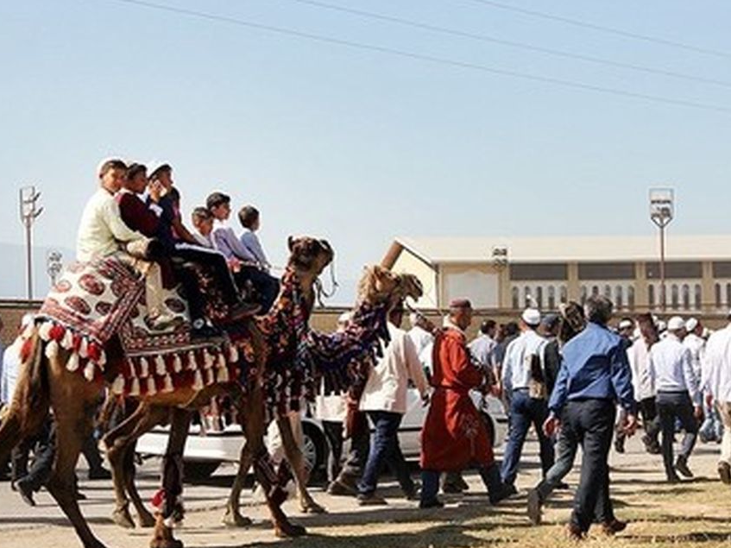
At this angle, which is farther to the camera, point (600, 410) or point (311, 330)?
point (311, 330)

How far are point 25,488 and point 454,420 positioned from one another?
4.39m

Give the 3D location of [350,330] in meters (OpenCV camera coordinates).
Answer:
(-0.14, 0.55, 15.07)

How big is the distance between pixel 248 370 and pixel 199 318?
3.10 ft

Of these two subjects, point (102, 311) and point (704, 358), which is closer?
point (102, 311)

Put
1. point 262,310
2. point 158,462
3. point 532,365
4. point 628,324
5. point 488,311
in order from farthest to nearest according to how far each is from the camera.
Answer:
point 488,311
point 628,324
point 158,462
point 532,365
point 262,310

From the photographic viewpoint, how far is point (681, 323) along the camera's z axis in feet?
67.4

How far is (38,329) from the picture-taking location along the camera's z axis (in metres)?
11.6

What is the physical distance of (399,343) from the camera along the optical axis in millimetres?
16079

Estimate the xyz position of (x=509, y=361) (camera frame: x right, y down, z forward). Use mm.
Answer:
(1589, 961, 17098)

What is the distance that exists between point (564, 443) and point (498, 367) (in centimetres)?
1352

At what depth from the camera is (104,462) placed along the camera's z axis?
73.7 feet

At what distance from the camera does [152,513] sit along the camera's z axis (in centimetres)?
1481

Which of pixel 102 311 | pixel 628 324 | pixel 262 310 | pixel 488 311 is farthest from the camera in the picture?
pixel 488 311

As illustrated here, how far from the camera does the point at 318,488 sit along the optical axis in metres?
18.2

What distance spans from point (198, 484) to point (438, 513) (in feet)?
16.9

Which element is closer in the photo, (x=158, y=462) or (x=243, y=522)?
(x=243, y=522)

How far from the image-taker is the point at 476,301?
79.5m

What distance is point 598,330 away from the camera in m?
12.8

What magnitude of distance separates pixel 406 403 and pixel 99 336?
5462 millimetres

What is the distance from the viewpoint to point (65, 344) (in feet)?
37.5

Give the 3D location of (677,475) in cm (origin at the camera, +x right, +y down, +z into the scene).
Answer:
(389, 250, 1923)

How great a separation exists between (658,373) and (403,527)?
241 inches
